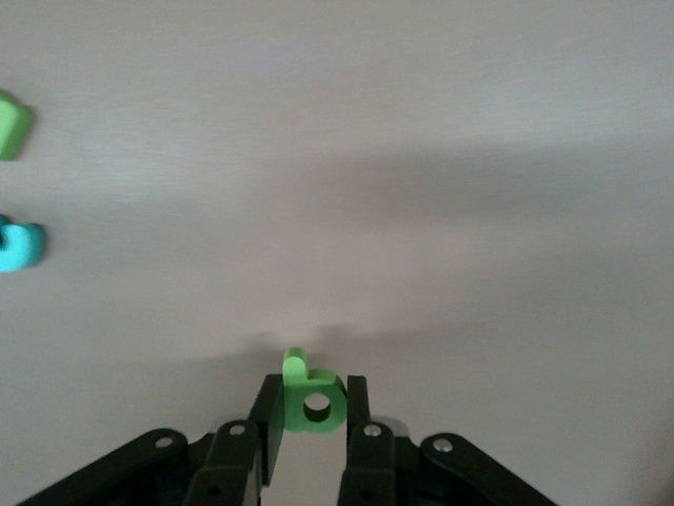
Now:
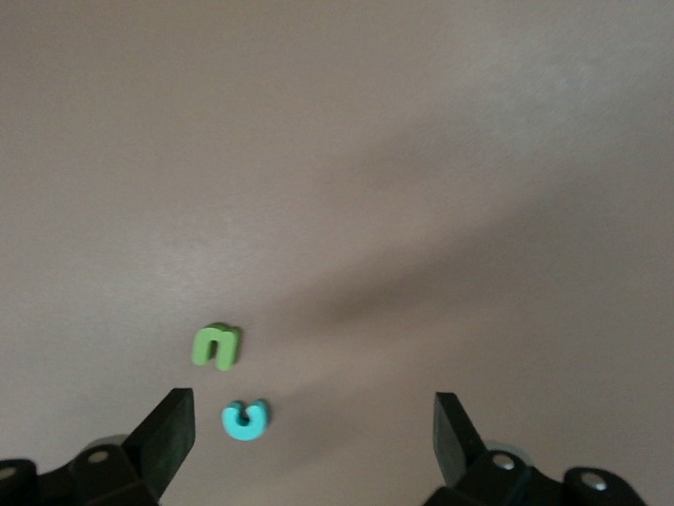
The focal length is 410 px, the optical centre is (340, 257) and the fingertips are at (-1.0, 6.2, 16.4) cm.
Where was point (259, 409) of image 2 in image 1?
[26, 234]
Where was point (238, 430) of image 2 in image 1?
out of view
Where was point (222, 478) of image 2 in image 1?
out of view
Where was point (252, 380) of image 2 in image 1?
[29, 192]
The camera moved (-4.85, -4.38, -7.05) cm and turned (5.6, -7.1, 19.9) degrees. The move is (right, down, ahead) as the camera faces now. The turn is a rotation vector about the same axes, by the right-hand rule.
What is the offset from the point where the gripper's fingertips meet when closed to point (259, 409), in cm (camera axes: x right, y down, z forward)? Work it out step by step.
In image 1: (26, 234)
Lens distortion: small
With the camera's turn undone = (26, 234) rotated by (-5.6, 7.1, -19.9) degrees = (113, 366)
Parallax in x = 113 − 259 = -146 px
Pixels from centre = 113 − 340 = -227 px
Depth = (focal length × move right − pixels from centre × move ahead) / parallax = (410 × (-4.85) − (-227) × (-7.05)) / (-146) = (-1988.5 − 1600.35) / (-146) = -3588.85 / (-146) = 24.6 cm
Right of the camera = (x − centre x) × depth / focal length = (259 − 340) × 24.6 / 410 = -4.9 cm
Down from the camera = (y − centre y) × depth / focal length = (409 − 257) × 24.6 / 410 = 9.1 cm
Offset = (right, down, depth) − fingertips = (-4.9, 9.1, 24.6) − (-1.0, 6.2, 16.4) = (-3.9, 2.9, 8.2) cm
If I closed now, would that point be between the fingertips? no
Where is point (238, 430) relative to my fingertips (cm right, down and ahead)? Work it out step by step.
In image 1: out of view, so can't triangulate
Estimated depth ≈ 24.1 cm
Right of the camera = (x − centre x) × depth / focal length = (238 − 340) × 24.1 / 410 = -6.0 cm
Down from the camera = (y − centre y) × depth / focal length = (430 − 257) × 24.1 / 410 = 10.2 cm
Offset = (right, down, depth) − fingertips = (-6.0, 10.2, 24.1) − (-1.0, 6.2, 16.4) = (-5.0, 4.0, 7.7) cm
If I closed now, would that point be between the fingertips? no
